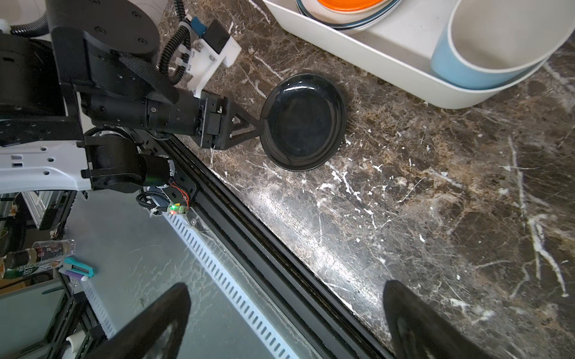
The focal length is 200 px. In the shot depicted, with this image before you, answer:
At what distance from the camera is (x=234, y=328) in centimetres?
37.8

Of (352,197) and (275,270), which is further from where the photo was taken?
(275,270)

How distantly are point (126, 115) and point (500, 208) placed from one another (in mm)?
447

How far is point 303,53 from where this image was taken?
34.7 centimetres

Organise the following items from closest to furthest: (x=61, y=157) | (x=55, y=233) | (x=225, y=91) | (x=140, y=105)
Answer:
(x=140, y=105), (x=61, y=157), (x=225, y=91), (x=55, y=233)

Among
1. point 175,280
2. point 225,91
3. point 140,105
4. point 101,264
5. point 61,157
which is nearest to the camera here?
point 140,105

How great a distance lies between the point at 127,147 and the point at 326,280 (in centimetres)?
40.5

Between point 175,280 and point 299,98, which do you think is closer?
point 299,98

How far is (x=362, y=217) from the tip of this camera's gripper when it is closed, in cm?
23.6

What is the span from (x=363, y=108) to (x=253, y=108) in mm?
197

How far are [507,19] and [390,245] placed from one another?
0.26m

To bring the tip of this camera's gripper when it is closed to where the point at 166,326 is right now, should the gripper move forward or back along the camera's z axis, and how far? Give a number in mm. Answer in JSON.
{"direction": "back", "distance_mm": 17}

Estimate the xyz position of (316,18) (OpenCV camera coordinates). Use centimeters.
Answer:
(4.4, -22.7, 30.4)

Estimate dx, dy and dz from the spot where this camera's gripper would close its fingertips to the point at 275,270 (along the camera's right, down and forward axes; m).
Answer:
(-0.019, 0.103, 0.260)

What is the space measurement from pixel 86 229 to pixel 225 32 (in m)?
0.69

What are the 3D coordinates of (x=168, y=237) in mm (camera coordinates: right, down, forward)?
(-270, 126, 454)

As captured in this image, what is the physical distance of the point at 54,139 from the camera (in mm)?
192

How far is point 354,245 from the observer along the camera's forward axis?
0.30 metres

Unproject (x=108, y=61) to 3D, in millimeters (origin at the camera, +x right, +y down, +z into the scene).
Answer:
(-146, -89, 163)

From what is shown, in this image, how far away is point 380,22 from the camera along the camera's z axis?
0.978 feet

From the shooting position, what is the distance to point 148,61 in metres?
0.18

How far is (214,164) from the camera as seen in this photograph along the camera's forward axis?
415 millimetres

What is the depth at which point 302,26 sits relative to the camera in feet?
0.96

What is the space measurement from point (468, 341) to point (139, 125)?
0.31 meters

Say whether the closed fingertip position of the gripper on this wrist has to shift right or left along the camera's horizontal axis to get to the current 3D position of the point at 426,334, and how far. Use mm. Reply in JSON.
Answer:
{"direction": "right", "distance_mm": 47}

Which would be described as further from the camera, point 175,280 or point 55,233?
point 55,233

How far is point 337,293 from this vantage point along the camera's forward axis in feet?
1.02
